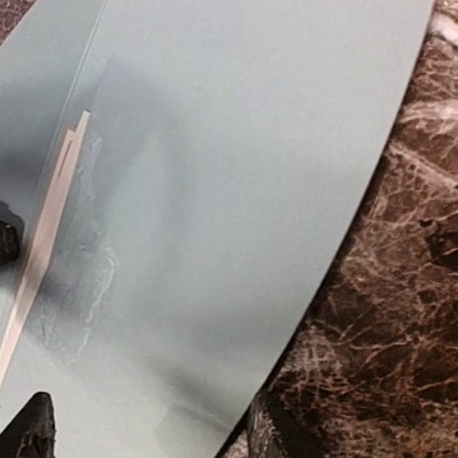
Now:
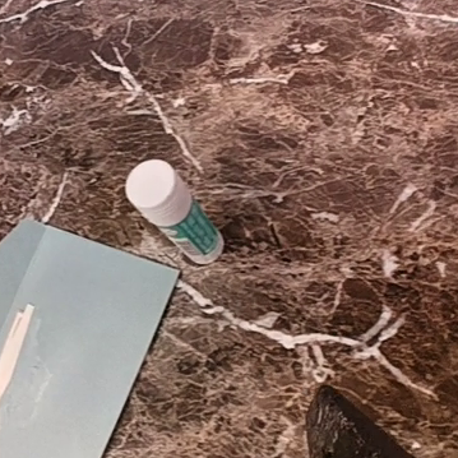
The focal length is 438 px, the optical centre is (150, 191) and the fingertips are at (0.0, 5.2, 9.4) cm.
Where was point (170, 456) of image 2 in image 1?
out of view
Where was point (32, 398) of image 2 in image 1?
[82, 313]
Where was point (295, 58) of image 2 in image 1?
out of view
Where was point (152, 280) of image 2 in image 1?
[358, 21]
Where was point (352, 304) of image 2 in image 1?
out of view
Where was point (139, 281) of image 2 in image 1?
[324, 27]
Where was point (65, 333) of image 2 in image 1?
[147, 168]
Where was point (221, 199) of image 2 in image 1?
out of view
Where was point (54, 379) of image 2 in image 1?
[121, 279]
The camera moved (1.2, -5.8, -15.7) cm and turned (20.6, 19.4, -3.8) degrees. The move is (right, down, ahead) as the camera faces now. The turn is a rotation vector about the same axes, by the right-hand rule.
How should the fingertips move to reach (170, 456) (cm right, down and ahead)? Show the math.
Same point in image 1: out of view, so can't triangulate
Depth ≈ 21.4 cm
Right of the camera ≈ 1.1 cm
Down from the camera ≈ 14.8 cm
From the fingertips = (right, down, depth) − fingertips = (1.1, 14.8, 21.4) − (0.0, 5.2, 9.4) = (1.1, 9.6, 12.0) cm
Between the fingers? no
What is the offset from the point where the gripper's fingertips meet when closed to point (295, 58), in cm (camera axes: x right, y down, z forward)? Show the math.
Same point in image 1: out of view, so can't triangulate
Depth ≈ 29.4 cm
Right of the camera ≈ 10.5 cm
Down from the camera ≈ -9.6 cm
From the fingertips = (right, down, depth) − fingertips = (10.5, -9.6, 29.4) − (0.0, 5.2, 9.4) = (10.5, -14.8, 20.0) cm
Between the fingers? no
